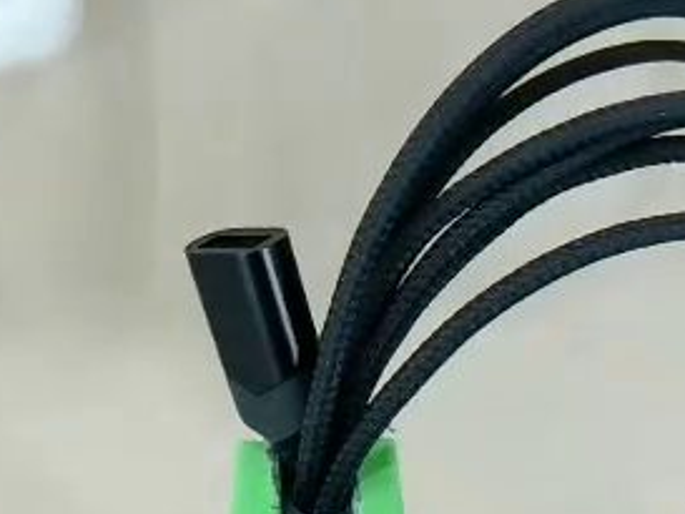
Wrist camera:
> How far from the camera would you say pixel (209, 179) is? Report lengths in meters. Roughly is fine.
0.36 meters from the camera.
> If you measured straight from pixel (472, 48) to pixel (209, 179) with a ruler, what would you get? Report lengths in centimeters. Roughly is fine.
12 centimeters
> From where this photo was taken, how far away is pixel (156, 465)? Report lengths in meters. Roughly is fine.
It's about 0.36 meters away.
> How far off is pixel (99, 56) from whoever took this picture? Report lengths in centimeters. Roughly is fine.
Close to 36 centimeters.
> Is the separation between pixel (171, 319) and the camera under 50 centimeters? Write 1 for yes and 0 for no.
1
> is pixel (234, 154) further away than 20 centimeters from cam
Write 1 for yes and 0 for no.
1
